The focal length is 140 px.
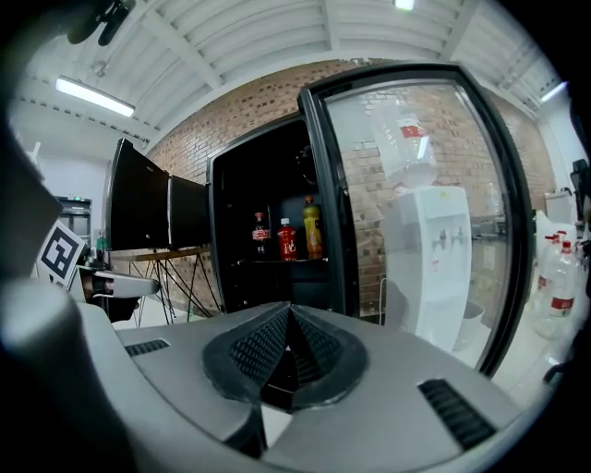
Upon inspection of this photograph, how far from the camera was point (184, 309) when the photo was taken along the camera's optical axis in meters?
1.436

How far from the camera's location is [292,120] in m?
0.300

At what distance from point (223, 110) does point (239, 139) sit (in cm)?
154.6

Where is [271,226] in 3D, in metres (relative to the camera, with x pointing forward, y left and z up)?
(0.650, 0.110, 0.030)

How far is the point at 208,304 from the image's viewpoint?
1233mm

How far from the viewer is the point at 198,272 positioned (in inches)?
49.48

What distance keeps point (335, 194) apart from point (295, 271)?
1.637 ft

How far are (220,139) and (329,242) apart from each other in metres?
1.612

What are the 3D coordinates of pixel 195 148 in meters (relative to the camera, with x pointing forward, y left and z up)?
(1.298, 1.188, 1.010)

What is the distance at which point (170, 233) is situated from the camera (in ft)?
2.338

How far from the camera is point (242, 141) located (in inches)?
13.80

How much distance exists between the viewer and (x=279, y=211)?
0.640 m

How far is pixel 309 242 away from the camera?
521 mm

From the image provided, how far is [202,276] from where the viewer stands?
124.1cm

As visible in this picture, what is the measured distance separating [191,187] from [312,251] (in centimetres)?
103.3

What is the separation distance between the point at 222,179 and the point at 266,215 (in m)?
0.266

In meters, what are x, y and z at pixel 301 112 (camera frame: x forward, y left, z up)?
(0.292, -0.016, 0.310)

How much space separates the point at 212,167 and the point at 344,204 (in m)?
0.431
